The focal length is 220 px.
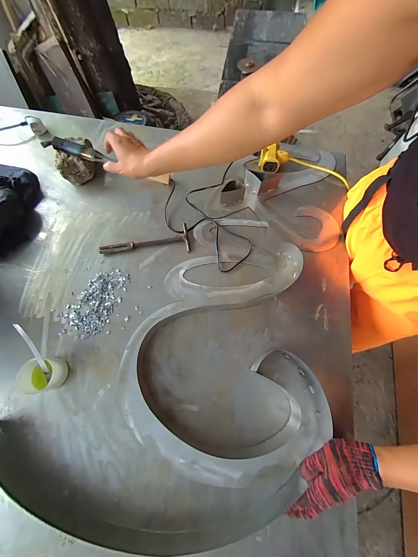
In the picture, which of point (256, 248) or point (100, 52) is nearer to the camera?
point (256, 248)

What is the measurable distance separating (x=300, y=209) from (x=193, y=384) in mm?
517

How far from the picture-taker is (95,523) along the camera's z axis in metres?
0.371

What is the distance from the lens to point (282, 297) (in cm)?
51.4

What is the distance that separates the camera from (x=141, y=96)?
1.713 metres

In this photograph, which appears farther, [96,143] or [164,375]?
[96,143]

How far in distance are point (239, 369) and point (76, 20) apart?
5.298ft

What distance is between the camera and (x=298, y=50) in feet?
0.771

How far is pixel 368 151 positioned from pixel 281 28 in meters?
1.032

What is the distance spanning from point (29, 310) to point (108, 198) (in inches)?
13.72

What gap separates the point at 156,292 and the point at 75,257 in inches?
9.16

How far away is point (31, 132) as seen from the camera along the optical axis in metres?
0.687

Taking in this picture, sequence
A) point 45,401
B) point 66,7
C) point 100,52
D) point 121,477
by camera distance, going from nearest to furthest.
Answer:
1. point 121,477
2. point 45,401
3. point 66,7
4. point 100,52

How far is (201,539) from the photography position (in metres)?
0.345

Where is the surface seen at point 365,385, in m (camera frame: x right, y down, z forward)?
(0.798, 0.545, 1.115)

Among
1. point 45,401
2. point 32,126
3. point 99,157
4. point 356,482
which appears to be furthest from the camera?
point 32,126

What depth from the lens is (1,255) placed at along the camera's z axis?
21.56 inches

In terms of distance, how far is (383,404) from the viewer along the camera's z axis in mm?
1078

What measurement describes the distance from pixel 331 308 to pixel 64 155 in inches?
30.56

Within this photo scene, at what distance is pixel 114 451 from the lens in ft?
1.359

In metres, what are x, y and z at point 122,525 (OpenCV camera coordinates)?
(-0.147, 0.421, 0.372)

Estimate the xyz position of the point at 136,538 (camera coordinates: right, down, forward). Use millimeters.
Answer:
(-118, 424, 357)

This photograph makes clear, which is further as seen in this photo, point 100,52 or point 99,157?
point 100,52
